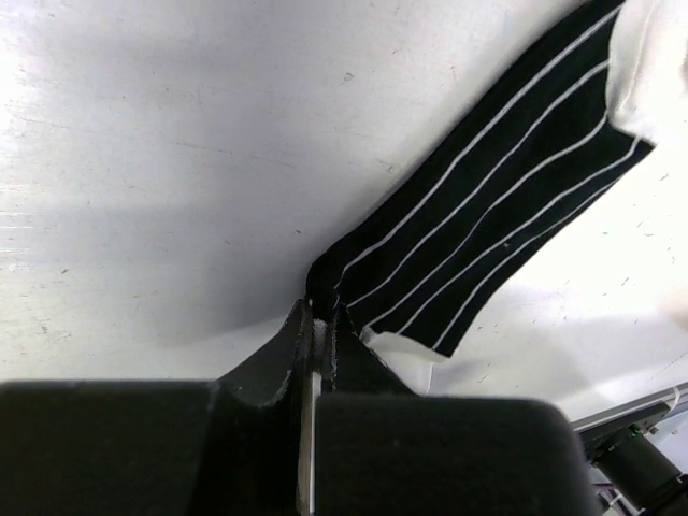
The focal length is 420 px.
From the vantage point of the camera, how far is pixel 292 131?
11.4 cm

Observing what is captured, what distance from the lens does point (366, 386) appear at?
77mm

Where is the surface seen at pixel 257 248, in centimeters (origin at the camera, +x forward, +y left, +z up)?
(13.2, 2.7, 0.4)

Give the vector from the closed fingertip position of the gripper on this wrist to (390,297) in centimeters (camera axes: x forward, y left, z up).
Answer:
(1.4, -2.5, 0.4)

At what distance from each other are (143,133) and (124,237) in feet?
0.096

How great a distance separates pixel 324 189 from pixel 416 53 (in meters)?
0.046

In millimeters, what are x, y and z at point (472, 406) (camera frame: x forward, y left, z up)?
(33, -10, -12)

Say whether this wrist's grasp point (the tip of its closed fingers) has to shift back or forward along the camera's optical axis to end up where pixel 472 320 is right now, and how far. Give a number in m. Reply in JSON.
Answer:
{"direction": "forward", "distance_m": 0.043}

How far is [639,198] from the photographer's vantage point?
0.685 ft

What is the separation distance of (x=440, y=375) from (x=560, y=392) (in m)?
0.167

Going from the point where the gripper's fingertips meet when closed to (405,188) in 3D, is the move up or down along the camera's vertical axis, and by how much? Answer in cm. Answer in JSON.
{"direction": "up", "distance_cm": 4.2}

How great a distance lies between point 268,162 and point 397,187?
4.6 cm

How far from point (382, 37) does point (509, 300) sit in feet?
0.498

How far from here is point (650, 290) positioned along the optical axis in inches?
11.37

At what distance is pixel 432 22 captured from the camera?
4.38 inches

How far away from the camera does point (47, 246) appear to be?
0.105 metres

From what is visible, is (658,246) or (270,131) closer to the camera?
(270,131)

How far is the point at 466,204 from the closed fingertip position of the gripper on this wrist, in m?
0.063

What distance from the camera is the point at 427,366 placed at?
193mm

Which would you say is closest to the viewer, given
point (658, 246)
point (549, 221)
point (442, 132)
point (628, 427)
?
point (442, 132)

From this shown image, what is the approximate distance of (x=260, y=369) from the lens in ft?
0.280

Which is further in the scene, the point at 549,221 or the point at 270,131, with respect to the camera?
the point at 549,221

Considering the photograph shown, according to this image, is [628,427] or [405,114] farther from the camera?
[628,427]

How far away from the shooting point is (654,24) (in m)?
0.135

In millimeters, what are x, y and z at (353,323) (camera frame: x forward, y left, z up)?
(162, -4, -24)

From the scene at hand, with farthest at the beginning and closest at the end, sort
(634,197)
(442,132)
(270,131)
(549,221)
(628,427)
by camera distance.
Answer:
(628,427), (634,197), (549,221), (442,132), (270,131)

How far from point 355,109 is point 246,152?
0.107 ft
